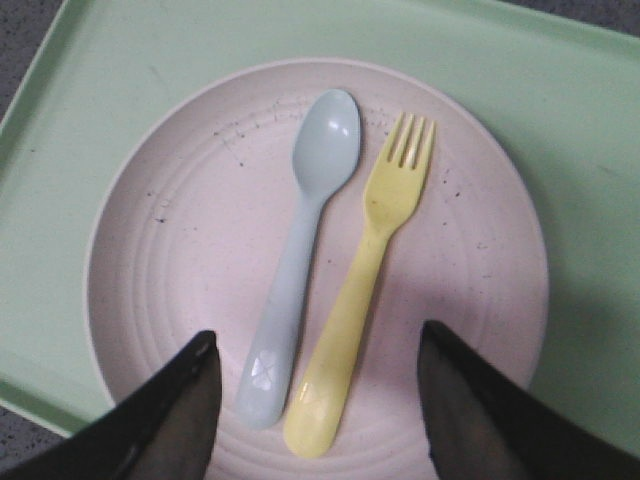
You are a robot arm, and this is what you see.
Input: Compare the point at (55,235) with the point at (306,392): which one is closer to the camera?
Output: The point at (306,392).
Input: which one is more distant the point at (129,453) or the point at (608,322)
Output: The point at (608,322).
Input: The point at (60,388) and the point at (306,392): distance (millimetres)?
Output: 120 mm.
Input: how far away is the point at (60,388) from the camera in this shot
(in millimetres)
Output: 238 mm.
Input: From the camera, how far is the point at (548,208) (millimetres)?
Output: 230 mm.
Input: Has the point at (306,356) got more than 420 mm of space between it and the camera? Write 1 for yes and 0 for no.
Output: 0
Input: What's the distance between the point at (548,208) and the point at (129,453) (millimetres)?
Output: 214 mm.
